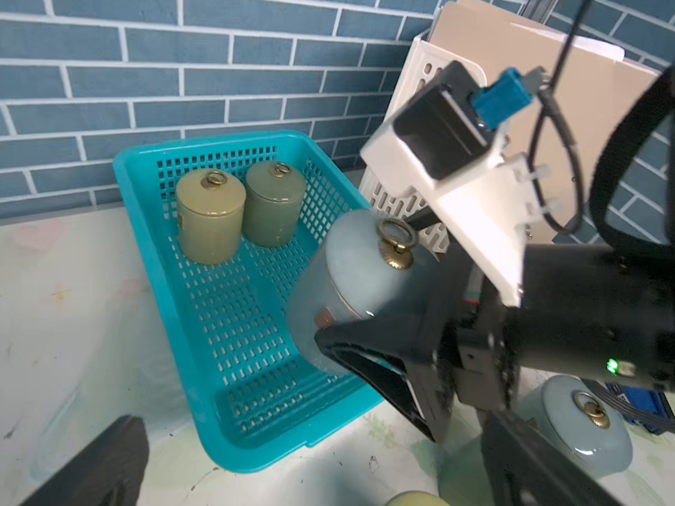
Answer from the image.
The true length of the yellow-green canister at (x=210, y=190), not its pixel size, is 111mm.
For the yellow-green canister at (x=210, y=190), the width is 73mm.
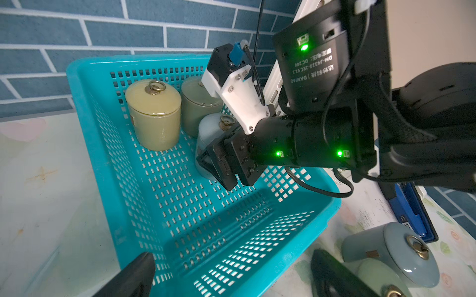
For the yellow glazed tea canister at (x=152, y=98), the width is 77mm.
